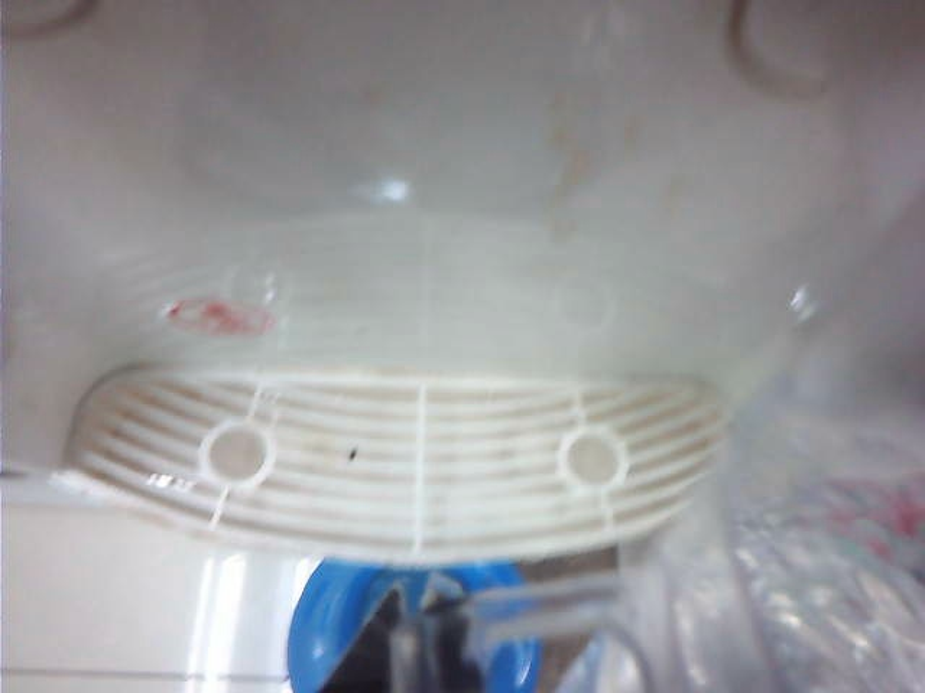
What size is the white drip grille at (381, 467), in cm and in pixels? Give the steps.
True size ~ 20.9 cm
Opposite edges: (71, 460), (700, 475)
Size in pixels = sqrt((700 - 71)**2 + (475 - 460)**2) = 629 px
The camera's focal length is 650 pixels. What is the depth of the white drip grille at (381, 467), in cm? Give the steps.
Depth = focal length * true size / size in pixels = 650 * 20.9 / 629 = 21.6 cm
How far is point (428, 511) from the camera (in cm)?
21.9
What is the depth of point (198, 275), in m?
0.151
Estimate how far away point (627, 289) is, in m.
0.157
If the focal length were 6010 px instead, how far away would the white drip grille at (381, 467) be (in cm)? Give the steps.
Depth = focal length * true size / size in pixels = 6010 * 20.9 / 629 = 199.7 cm
